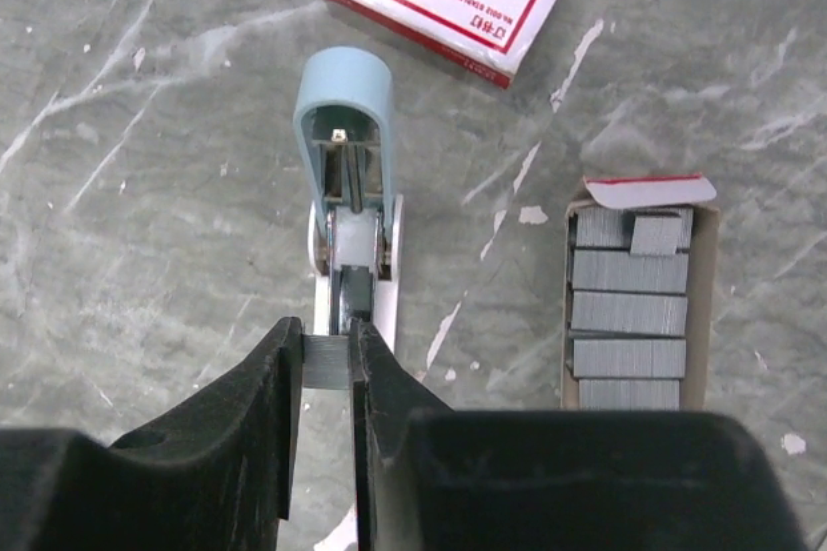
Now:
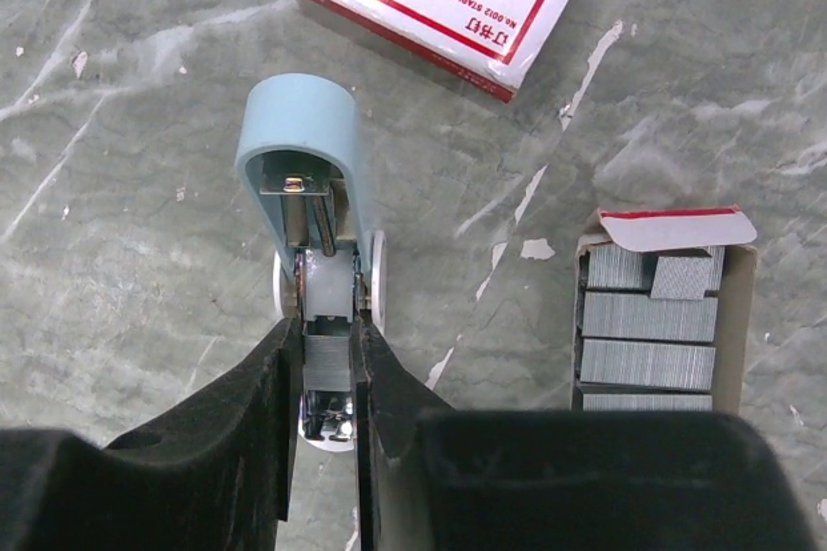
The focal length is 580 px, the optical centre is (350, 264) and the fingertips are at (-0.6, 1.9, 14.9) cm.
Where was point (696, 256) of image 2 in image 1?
[668, 217]
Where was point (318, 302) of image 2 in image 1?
[345, 253]
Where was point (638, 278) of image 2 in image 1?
[619, 237]
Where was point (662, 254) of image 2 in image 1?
[639, 214]
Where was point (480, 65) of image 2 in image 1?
[482, 55]
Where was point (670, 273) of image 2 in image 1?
[646, 232]
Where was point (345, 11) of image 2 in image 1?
[368, 11]
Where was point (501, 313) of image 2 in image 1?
[502, 271]
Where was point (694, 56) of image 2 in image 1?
[664, 49]
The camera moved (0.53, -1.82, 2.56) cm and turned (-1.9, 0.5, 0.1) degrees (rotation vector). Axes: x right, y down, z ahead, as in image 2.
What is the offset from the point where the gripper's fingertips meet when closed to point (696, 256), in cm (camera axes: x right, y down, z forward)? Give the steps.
Match in image 1: (668, 217)
Lens distortion: small
With the camera's turn undone = (668, 217) rotated by (1.9, -0.5, -0.1) degrees = (662, 197)
Parallax in y = 197 − 256 = -59 px
Pixels from centre = 197 − 264 = -67 px
Depth = (focal length × move down − pixels from centre × move ahead) ÷ parallax = (580 × (-1.82) − (-67) × 2.56) ÷ (-59) = (-1055.6 − (-171.52)) ÷ (-59) = -884.08 ÷ (-59) = 15.0 cm
Right of the camera = (x − centre x) × depth ÷ focal length = (696 − 350) × 15.0 ÷ 580 = 8.9 cm
Down from the camera = (y − centre y) × depth ÷ focal length = (256 − 264) × 15.0 ÷ 580 = -0.2 cm
Offset = (right, down, depth) − fingertips = (8.9, -0.2, 15.0) − (-0.6, 1.9, 14.9) = (9.5, -2.1, 0.1) cm
Is that point where the fingertips would close? no
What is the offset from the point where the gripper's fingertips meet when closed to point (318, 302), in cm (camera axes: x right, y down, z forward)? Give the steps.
Match in image 1: (345, 253)
Lens distortion: small
With the camera's turn undone = (345, 253) rotated by (1.9, -0.5, -0.1) degrees = (340, 234)
Parallax in y = 234 − 302 = -68 px
Pixels from centre = 234 − 264 = -30 px
Depth = (focal length × move down − pixels from centre × move ahead) ÷ parallax = (580 × (-1.82) − (-30) × 2.56) ÷ (-68) = (-1055.6 − (-76.8)) ÷ (-68) = -978.8 ÷ (-68) = 14.4 cm
Right of the camera = (x − centre x) × depth ÷ focal length = (318 − 350) × 14.4 ÷ 580 = -0.8 cm
Down from the camera = (y − centre y) × depth ÷ focal length = (302 − 264) × 14.4 ÷ 580 = 0.9 cm
Offset = (right, down, depth) − fingertips = (-0.8, 0.9, 14.4) − (-0.6, 1.9, 14.9) = (-0.2, -1.0, -0.5) cm
Is that point where the fingertips would close? yes
